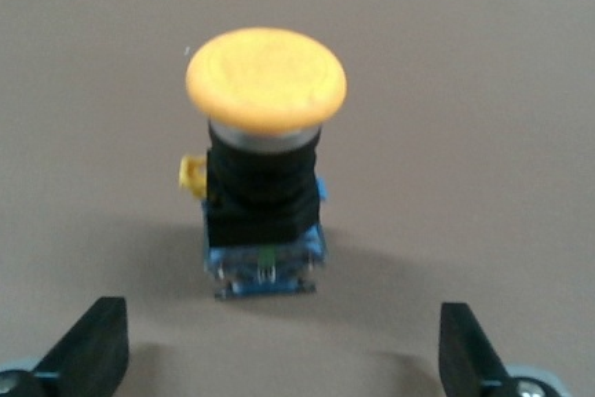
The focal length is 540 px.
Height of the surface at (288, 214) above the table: 35 millimeters
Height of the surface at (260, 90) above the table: 74 millimeters
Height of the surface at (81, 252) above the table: 0 millimeters
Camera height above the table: 143 millimeters
